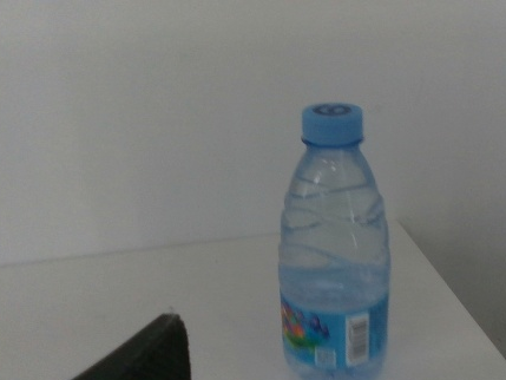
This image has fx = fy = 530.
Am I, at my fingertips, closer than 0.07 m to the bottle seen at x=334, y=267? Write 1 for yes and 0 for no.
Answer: 0
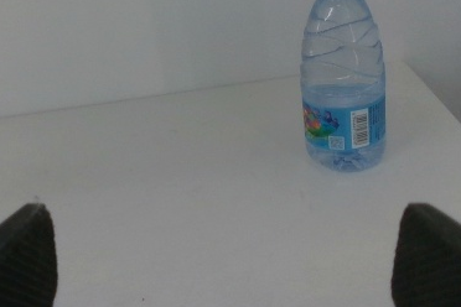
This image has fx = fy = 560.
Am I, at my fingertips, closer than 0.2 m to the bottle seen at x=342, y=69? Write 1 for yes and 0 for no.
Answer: 0
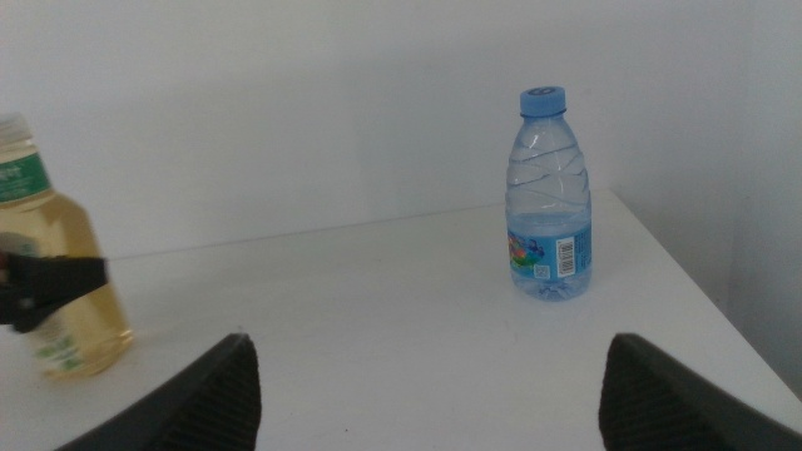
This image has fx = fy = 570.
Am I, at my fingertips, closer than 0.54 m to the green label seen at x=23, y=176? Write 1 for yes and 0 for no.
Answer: 1
